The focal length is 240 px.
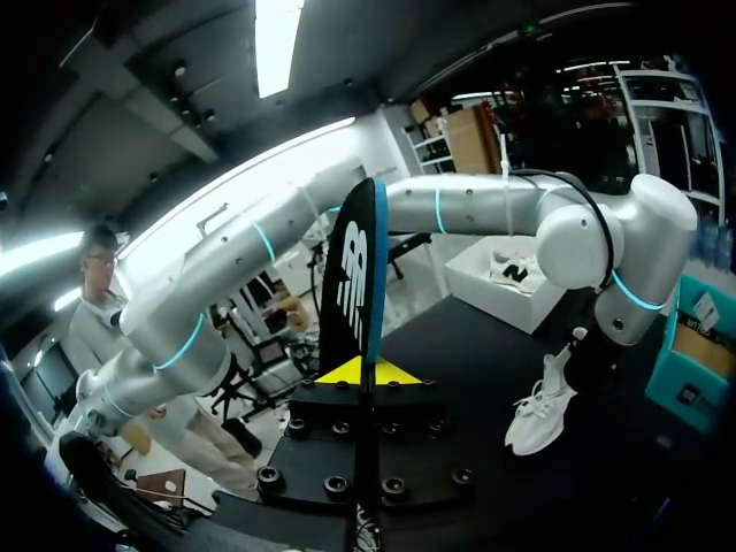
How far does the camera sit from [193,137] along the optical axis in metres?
2.43

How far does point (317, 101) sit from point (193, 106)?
2739 millimetres

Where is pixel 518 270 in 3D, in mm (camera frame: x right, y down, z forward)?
(521, -1, 744)

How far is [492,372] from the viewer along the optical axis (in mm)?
535

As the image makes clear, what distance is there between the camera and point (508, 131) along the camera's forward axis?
8.461ft

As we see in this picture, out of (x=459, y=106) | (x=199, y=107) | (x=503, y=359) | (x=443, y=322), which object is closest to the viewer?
(x=503, y=359)

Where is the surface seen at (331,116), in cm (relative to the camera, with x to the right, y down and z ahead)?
(-79.7, -322.5, 431.5)

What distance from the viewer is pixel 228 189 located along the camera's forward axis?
4068 mm

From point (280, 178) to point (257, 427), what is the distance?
4.26 meters

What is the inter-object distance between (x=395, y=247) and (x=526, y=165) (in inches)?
110.66

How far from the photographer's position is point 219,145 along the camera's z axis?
3.74 m

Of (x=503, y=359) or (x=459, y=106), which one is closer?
(x=503, y=359)

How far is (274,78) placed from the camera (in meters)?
1.52

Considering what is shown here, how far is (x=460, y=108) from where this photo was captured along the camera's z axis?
388.3cm

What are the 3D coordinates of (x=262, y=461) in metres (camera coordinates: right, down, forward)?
(-0.773, 1.377, 1.227)

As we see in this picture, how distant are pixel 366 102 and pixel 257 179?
286.6cm

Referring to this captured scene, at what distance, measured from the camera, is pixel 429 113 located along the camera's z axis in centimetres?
403.3

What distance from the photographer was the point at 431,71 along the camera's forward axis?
325.5 cm

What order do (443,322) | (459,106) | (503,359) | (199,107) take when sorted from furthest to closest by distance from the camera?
(459,106) → (199,107) → (443,322) → (503,359)

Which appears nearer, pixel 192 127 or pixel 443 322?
pixel 443 322

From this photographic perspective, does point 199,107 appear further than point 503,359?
Yes

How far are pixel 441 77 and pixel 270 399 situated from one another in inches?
214.50

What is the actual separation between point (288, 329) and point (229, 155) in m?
3.86
